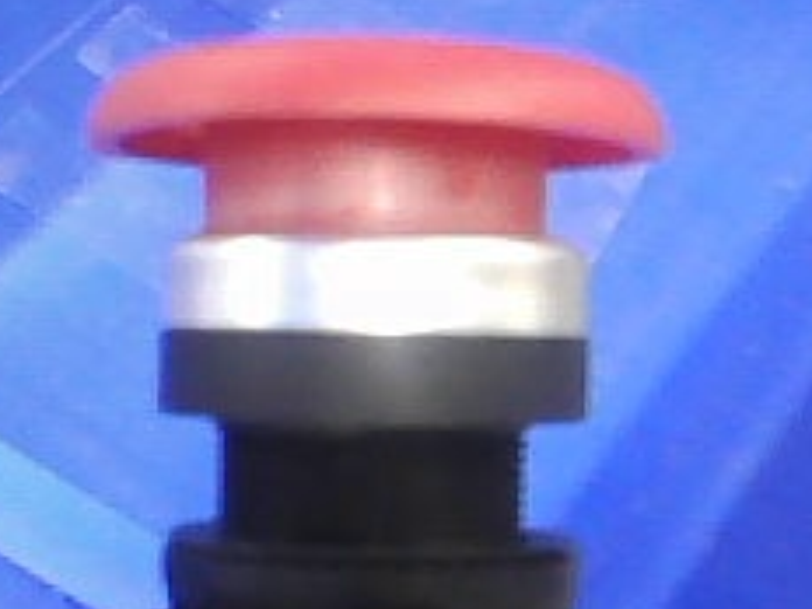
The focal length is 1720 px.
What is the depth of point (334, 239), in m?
0.106
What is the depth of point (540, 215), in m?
0.112
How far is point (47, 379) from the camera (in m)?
0.451
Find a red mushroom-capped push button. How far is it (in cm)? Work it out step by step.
Position in the image: (327, 138)
Edge pixels: (92, 136), (663, 136)
Span in the image = 663 - 92 = 571 px
Actual span ≈ 3.7 cm
Depth = focal length × actual span / span in the image = 1720 × 3.7 / 571 = 11.1 cm
